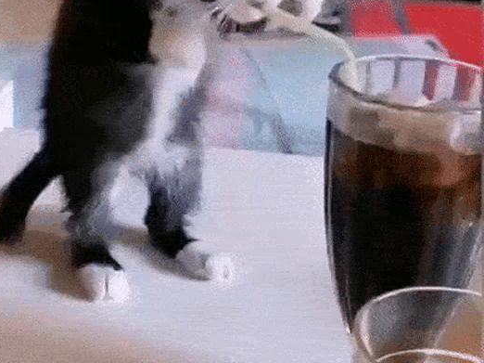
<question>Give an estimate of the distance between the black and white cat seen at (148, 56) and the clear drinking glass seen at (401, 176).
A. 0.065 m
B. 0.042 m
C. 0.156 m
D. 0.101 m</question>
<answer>C</answer>
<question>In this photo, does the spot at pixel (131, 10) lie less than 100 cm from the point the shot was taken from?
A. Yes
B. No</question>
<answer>A</answer>
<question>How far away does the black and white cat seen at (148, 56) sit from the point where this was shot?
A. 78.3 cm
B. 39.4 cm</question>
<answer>A</answer>
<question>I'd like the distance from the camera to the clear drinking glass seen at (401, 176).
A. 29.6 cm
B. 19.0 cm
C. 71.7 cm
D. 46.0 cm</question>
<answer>C</answer>
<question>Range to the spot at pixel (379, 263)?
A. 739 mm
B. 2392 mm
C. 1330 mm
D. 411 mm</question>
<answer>A</answer>
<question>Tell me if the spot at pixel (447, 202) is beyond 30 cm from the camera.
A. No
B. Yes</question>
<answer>B</answer>
